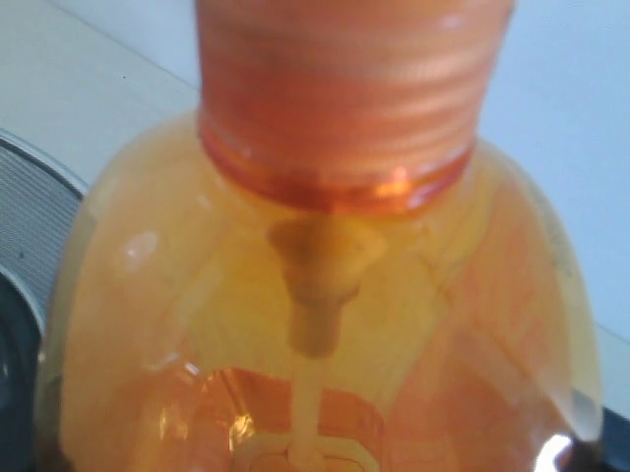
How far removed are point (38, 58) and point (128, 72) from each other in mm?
66

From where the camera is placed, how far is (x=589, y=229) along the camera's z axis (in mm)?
381

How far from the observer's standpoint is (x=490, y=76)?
1.112 ft

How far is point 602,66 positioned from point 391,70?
134 mm

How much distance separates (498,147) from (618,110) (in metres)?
0.078

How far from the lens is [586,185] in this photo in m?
0.361

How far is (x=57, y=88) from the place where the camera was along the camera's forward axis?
36.6 cm

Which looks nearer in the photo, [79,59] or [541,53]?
[541,53]

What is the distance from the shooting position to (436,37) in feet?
1.110

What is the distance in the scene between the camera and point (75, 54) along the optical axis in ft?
1.324

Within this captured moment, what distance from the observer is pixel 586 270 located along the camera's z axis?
15.90 inches

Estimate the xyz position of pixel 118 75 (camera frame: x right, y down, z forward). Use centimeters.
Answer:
(-16.3, -11.7, 40.8)

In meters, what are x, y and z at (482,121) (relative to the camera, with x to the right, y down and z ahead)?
(0.125, -0.069, 0.360)

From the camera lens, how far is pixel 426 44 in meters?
0.341

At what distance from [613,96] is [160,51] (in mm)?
352

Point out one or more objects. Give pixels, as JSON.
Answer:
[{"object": "orange soap bottle", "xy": [325, 294]}]

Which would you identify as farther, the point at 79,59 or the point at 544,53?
the point at 79,59
